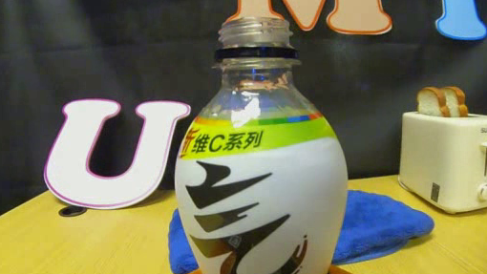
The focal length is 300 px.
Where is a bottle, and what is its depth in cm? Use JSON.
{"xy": [263, 183], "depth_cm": 7.8}
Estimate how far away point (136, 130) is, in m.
0.609
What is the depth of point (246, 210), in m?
0.079
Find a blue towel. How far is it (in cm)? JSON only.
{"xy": [381, 221], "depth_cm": 32.2}
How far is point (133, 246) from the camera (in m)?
0.346
